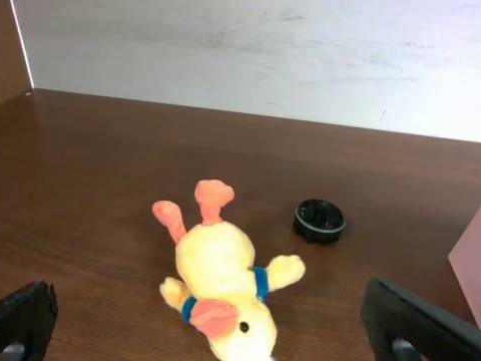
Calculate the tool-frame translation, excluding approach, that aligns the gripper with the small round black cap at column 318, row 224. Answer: Right by 115 mm; down by 125 mm
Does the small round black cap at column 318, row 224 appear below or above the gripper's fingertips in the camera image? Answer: Above
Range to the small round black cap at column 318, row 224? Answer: Approximately 352 mm
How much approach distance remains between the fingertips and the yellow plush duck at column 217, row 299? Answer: Approximately 97 mm
